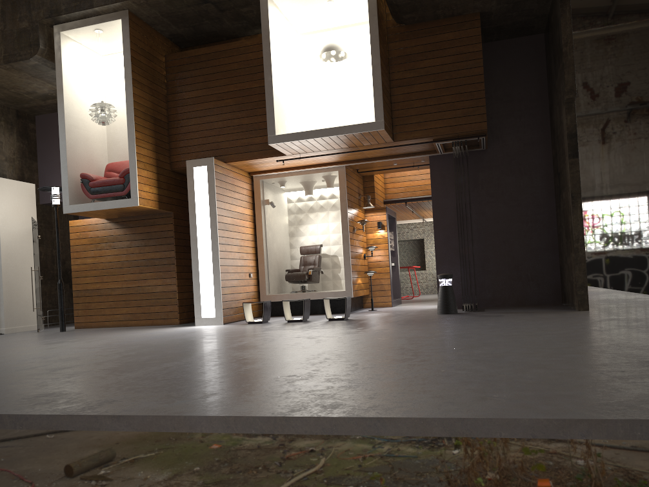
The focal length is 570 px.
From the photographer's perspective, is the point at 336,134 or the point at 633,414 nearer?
the point at 633,414

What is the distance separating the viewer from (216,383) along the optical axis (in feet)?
13.2

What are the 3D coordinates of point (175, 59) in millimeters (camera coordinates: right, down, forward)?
(-2950, -3623, 11484)

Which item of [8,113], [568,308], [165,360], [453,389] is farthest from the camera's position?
[8,113]

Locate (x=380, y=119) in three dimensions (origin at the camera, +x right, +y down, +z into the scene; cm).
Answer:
(90, -200, 930)

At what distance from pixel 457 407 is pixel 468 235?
7.95 meters

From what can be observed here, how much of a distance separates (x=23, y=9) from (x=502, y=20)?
8695 millimetres

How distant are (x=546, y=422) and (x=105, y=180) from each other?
9.67 m

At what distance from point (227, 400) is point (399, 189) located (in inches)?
458

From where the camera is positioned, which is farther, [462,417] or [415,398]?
[415,398]

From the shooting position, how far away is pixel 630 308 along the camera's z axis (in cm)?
855

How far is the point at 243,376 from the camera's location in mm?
4286

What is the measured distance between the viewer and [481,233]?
36.2 feet

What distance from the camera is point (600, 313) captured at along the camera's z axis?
313 inches

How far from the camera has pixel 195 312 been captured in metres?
10.5

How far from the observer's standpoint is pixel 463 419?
2656mm

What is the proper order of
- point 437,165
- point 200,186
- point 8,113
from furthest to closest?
point 8,113
point 437,165
point 200,186

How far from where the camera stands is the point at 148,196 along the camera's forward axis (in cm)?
1052

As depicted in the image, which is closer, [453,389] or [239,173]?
[453,389]

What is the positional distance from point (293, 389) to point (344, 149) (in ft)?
24.4

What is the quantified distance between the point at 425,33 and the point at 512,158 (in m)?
2.85

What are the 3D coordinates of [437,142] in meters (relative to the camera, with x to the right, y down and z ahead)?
(1.99, -1.77, 10.17)

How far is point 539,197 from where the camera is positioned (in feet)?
35.4
